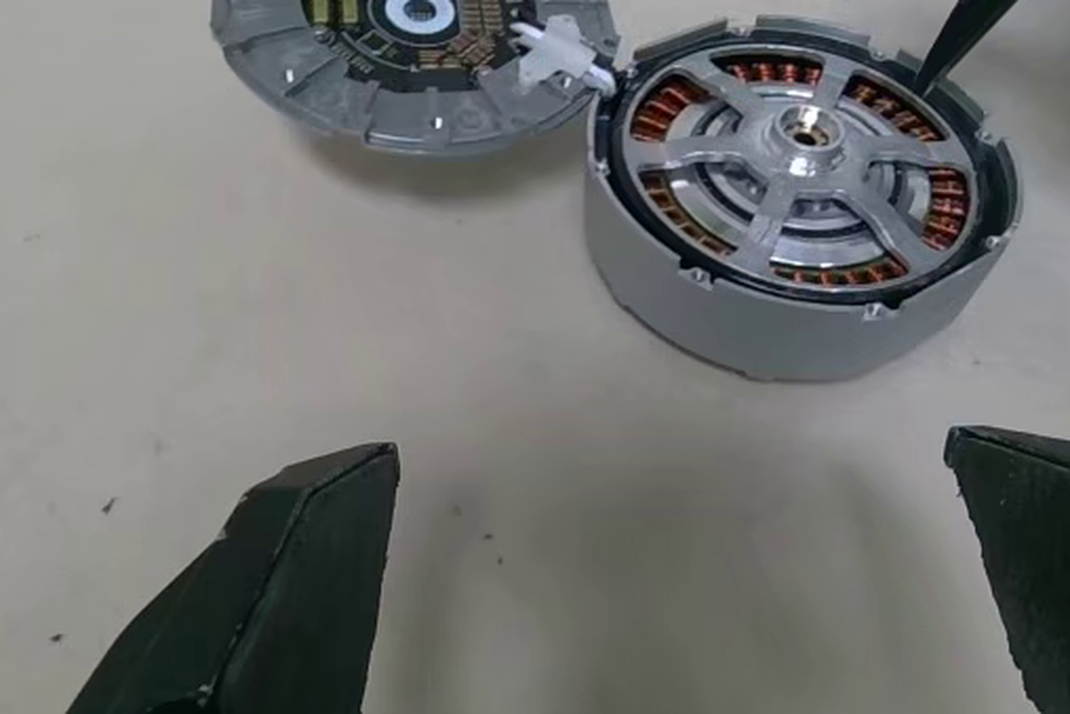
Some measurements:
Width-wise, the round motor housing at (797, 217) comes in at 8.5 centimeters.
